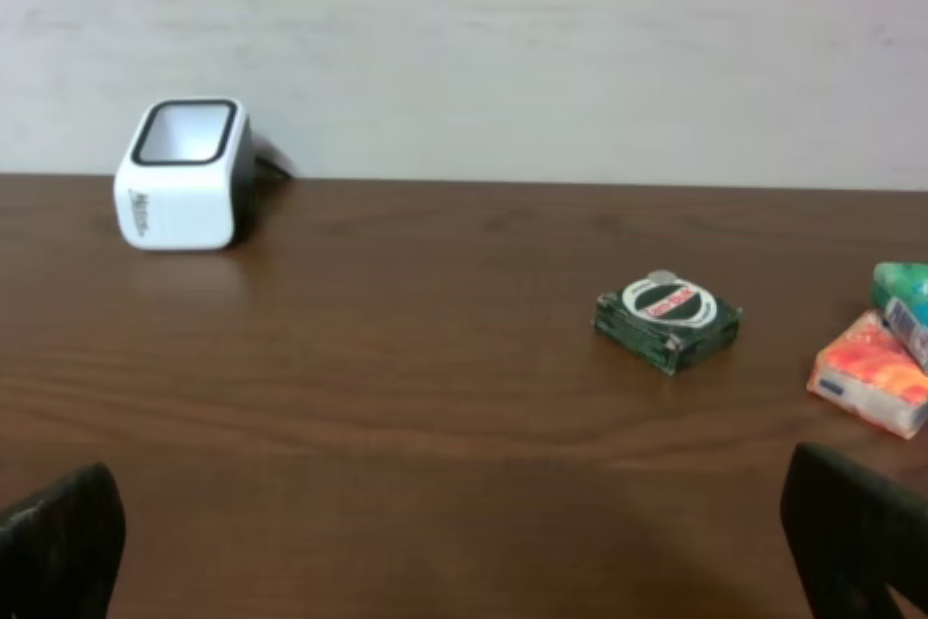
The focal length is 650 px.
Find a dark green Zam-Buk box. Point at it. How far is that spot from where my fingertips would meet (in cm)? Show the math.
Where the fingertips would meet: at (437, 516), depth ≈ 9.5 cm
Dark green Zam-Buk box: at (665, 318), depth ≈ 38.4 cm
Ahead = object depth − fingertip depth = 38.4 − 9.5 = 28.9 cm
Right of the fingertips ≈ 13.5 cm
Down from the fingertips ≈ -1.1 cm
Distance = √(ahead² + right² + down²) = √(28.9² + 13.5² + (-1.1)²) = 31.9 cm
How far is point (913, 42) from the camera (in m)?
0.534
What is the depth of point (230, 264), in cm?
49.0
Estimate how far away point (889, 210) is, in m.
0.564
